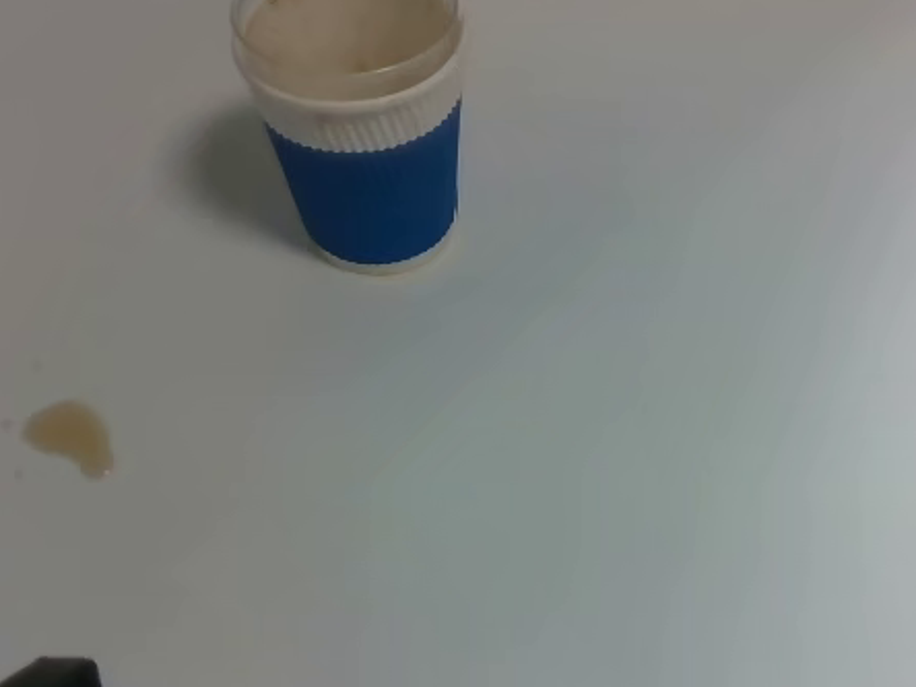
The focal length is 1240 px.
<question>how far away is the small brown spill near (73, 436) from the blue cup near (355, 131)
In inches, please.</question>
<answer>5.4 inches</answer>
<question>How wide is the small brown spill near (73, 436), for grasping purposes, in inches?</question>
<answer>0.8 inches</answer>
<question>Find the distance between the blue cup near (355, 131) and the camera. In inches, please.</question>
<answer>15.8 inches</answer>
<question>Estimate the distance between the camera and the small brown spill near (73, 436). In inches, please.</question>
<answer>16.2 inches</answer>
